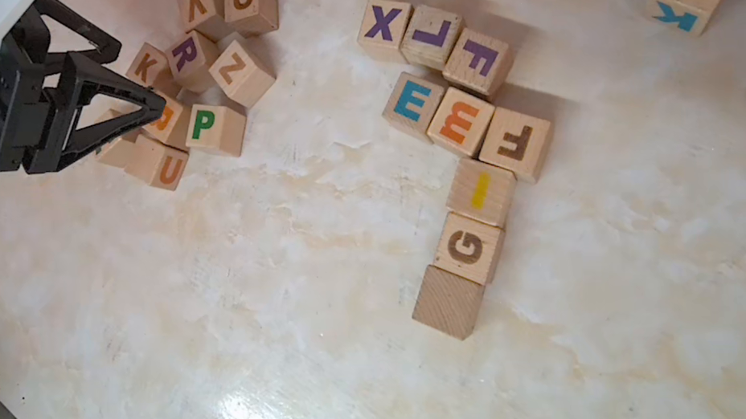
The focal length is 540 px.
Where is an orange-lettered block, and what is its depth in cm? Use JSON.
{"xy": [463, 114], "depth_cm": 30.8}
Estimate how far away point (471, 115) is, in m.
0.306
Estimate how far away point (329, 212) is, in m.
0.363
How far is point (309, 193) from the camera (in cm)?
37.2
